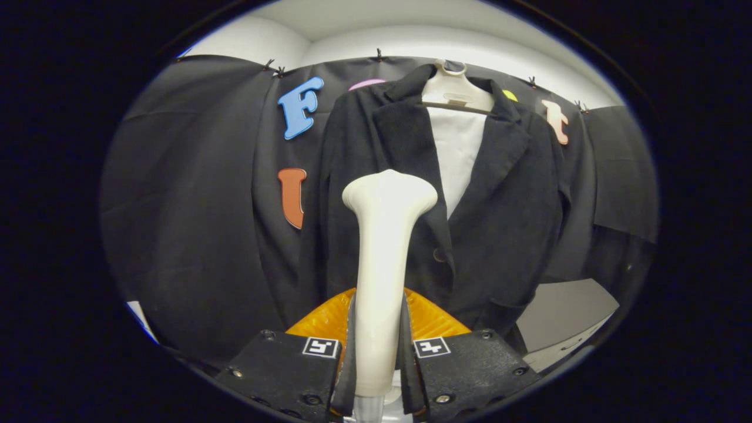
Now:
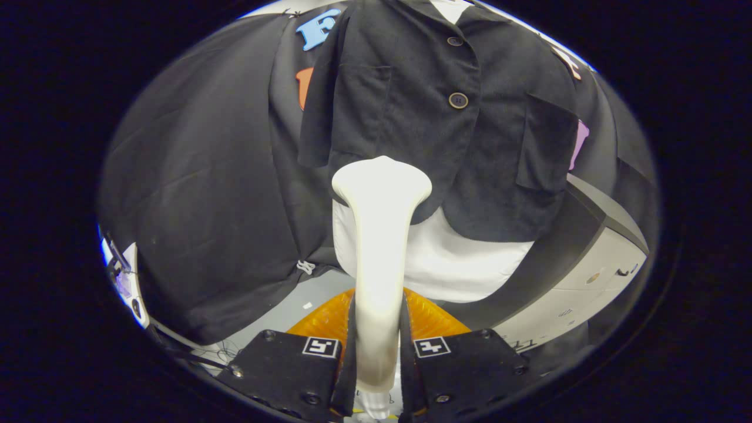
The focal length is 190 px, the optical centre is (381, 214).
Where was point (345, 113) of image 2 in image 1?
hidden
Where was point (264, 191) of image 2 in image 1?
[255, 290]
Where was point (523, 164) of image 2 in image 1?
hidden
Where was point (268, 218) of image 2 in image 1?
[260, 311]
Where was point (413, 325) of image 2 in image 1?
on the gripper
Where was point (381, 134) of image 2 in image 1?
hidden
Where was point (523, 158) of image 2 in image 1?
hidden
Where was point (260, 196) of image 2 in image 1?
[251, 294]
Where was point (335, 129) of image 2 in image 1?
hidden
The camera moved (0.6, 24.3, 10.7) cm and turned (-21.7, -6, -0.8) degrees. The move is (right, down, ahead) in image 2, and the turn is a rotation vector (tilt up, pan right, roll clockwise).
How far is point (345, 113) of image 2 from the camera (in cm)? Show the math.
In image 1: hidden, so can't triangulate
Depth ~ 21.7 cm
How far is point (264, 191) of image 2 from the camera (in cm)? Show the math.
In image 1: (255, 290)
Lens distortion: too large to triangulate
Depth ~ 76.4 cm
